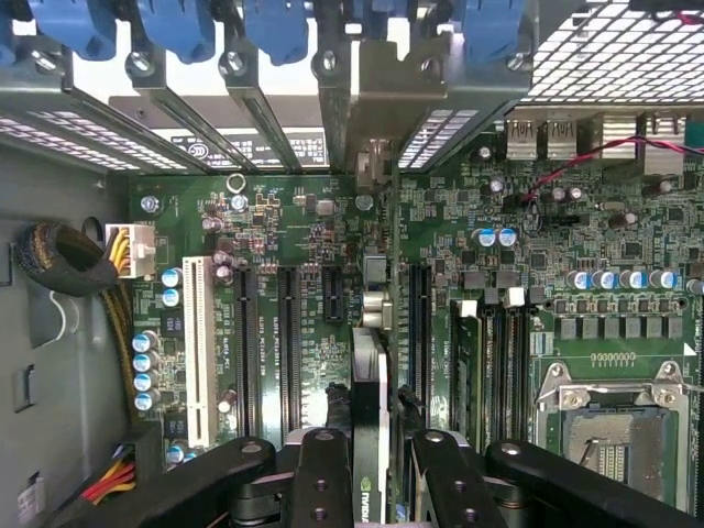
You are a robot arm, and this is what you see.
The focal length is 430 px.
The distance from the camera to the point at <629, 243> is 0.21 m.
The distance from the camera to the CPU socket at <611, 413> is 0.21 m.
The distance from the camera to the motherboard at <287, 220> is 0.20 m.
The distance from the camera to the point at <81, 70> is 0.09 m.
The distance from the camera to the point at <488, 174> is 0.20 m.
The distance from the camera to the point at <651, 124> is 0.17 m.
